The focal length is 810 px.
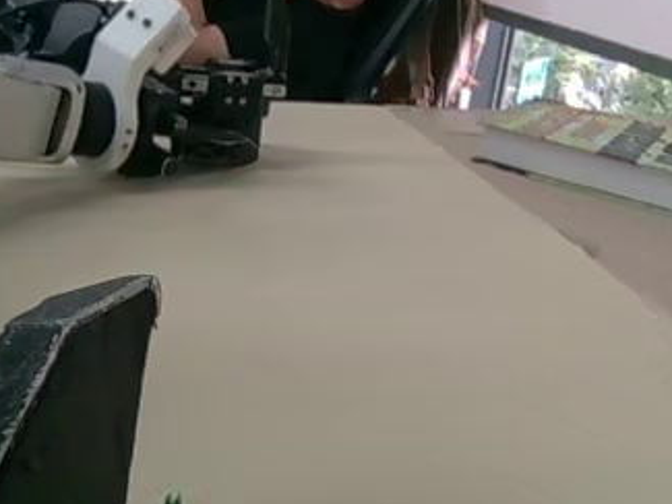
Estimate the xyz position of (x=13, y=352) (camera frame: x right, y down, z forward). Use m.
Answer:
(-0.029, 0.009, 0.075)

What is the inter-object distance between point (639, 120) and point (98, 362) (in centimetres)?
72.8

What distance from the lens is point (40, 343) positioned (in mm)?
76

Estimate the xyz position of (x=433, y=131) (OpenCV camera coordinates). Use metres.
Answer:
(0.091, -0.112, 0.747)

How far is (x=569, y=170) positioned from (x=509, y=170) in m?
0.050

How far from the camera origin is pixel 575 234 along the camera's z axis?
536 millimetres

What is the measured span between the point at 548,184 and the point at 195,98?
0.281 m

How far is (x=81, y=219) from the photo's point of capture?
0.466m

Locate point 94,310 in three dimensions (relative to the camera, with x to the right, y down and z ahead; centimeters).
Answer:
(-2.5, 0.6, 8.6)

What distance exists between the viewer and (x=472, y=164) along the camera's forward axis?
0.663 meters

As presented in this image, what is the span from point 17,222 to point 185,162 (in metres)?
0.137

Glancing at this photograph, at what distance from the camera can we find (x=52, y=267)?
0.408 metres

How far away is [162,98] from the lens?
51.8 cm

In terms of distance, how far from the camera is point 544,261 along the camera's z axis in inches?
19.03

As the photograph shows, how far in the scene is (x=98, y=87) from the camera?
0.495 m

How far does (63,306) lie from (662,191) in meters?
0.579

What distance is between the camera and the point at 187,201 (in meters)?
0.509
